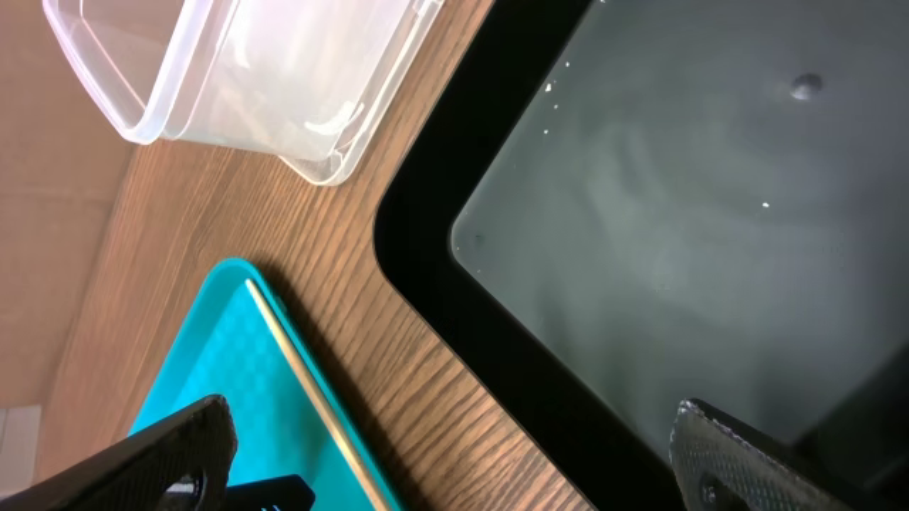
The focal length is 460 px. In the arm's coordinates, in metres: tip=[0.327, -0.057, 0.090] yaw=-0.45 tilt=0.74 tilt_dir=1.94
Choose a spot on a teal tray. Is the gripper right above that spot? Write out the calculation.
Teal tray: pixel (225, 361)
Where the gripper would land: (594, 356)
Offset right in the picture ≈ -0.260 m
Offset up in the picture ≈ -0.031 m
Picture right, in the arm's axes = (cos(yaw), sin(yaw)) = (cos(-0.45), sin(-0.45)) = (0.900, -0.435)
Picture up, in the arm's axes = (-sin(yaw), cos(yaw)) = (0.435, 0.900)
Move = offset right × picture right + offset up × picture up = -0.260 × (0.900, -0.435) + (-0.031) × (0.435, 0.900) = (-0.247, 0.085) m
Goal = tip + move = (0.327, -0.057) + (-0.247, 0.085) = (0.080, 0.028) m
Distance to move = √((-0.247)² + 0.085²) = 0.261 m
Lined up (within 0.02 m)? 0.261 ≥ 0.02, so no
